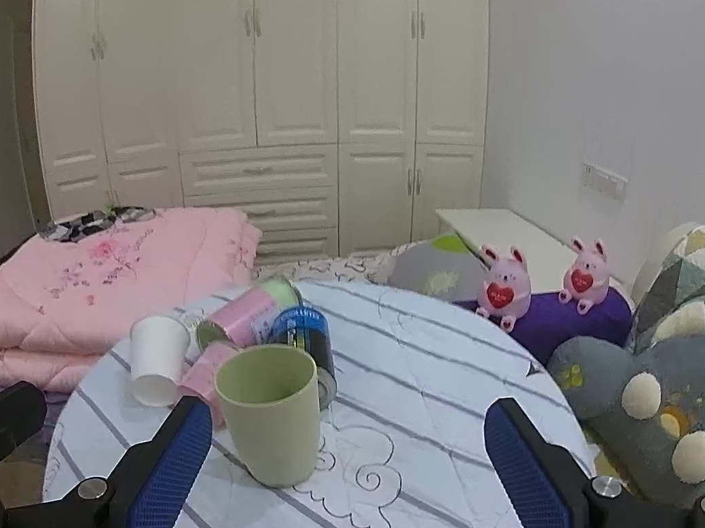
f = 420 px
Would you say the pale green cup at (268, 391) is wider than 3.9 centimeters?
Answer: Yes
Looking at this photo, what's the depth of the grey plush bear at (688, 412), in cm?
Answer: Somewhere near 54 centimeters.
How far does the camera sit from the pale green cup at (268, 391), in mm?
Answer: The pale green cup at (268, 391) sits about 352 millimeters away.
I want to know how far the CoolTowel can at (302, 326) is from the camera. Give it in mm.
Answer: I'd estimate 438 millimeters.
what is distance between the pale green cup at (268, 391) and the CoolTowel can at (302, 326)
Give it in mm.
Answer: approx 102 millimeters
